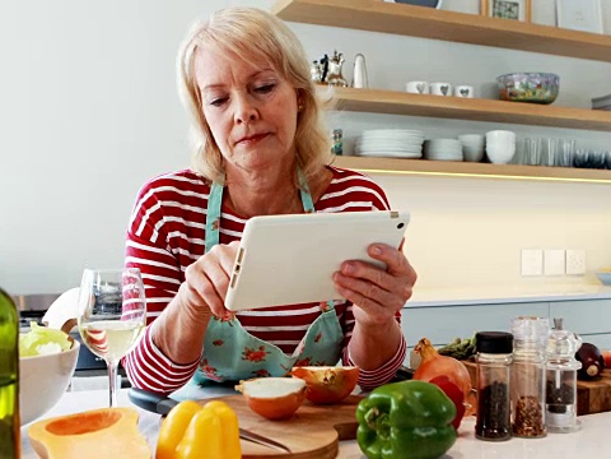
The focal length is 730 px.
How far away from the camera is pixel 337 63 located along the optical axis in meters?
3.18

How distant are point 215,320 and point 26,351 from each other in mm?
497

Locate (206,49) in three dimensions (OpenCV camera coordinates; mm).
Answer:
(-194, -355, 1443)

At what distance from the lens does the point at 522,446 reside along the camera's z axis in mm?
986

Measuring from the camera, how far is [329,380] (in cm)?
112

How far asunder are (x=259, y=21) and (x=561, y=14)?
112 inches

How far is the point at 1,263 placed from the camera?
2825mm

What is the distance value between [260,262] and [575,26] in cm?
339

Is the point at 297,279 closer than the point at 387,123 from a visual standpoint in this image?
Yes

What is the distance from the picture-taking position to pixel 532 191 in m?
3.82

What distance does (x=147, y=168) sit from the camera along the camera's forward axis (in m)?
3.04

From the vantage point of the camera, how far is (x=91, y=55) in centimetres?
296

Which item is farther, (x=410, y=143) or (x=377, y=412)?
(x=410, y=143)

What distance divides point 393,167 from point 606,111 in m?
1.32

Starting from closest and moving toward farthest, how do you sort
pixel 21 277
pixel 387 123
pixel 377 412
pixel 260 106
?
pixel 377 412, pixel 260 106, pixel 21 277, pixel 387 123

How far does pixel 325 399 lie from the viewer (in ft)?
3.69

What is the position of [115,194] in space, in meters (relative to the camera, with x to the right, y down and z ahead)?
(-0.77, -0.14, 2.99)

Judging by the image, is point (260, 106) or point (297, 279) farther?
point (260, 106)

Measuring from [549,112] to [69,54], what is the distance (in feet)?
7.22

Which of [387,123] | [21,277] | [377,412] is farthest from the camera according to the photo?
[387,123]

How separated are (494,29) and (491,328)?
4.62 feet

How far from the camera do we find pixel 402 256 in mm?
1094

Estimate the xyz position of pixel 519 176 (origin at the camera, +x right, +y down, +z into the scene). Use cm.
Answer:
(102, -25, 349)
